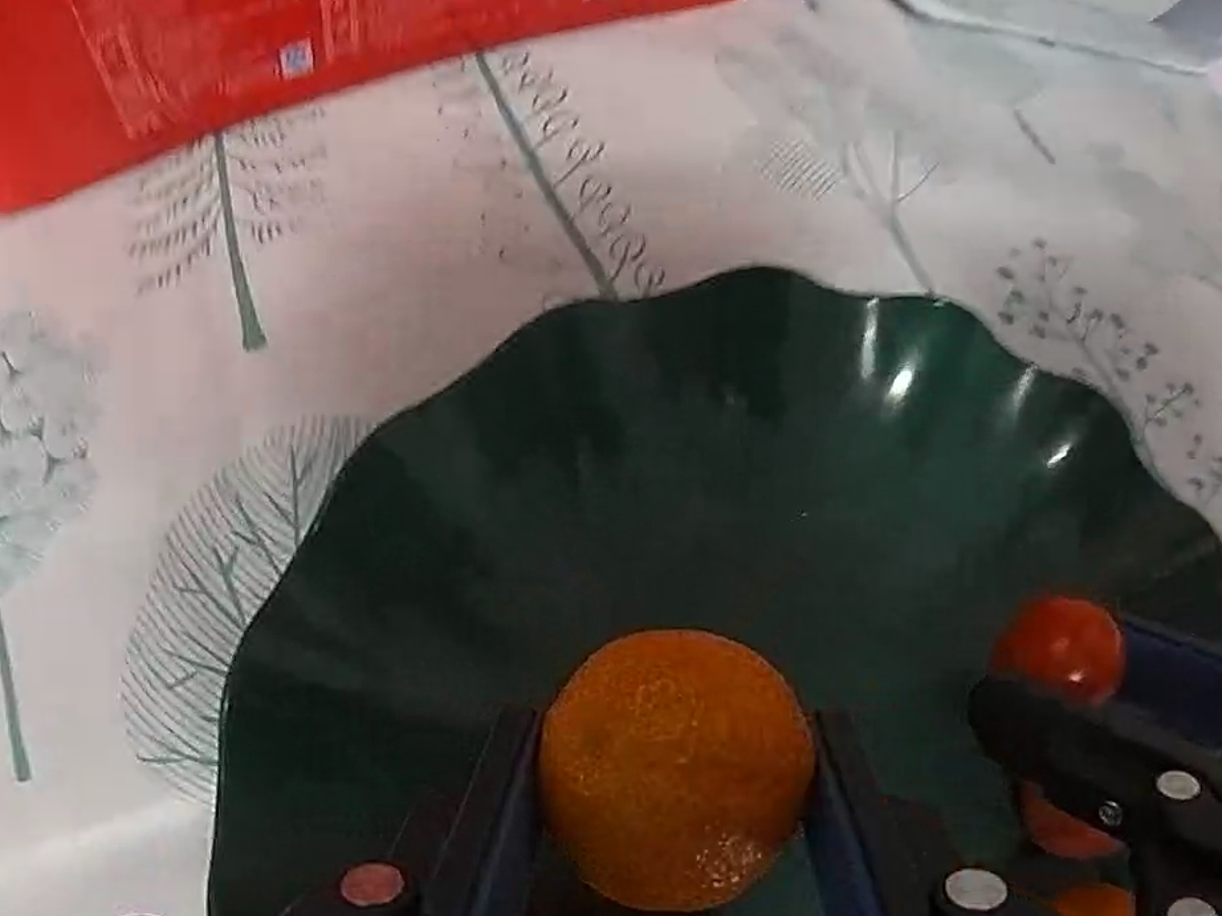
Q1. Which one is more distant from the lens: the scalloped bowl seen at column 799, row 452 or the tangerine seen at column 676, row 768?
A1. The scalloped bowl

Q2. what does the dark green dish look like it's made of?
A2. shiny plastic, by the look of it

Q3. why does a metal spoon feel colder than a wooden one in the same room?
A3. metal conducts heat away from your hand faster than wood does.

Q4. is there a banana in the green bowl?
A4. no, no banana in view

Q5. Does a 5.9 centimeters opening suffice to grasp the tangerine seen at column 676, row 768 across its width? Reply YES or NO.
A5. YES

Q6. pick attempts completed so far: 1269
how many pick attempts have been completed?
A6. 1269 pick attempts

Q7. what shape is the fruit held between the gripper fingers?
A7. it's round, like a slightly squashed ball.

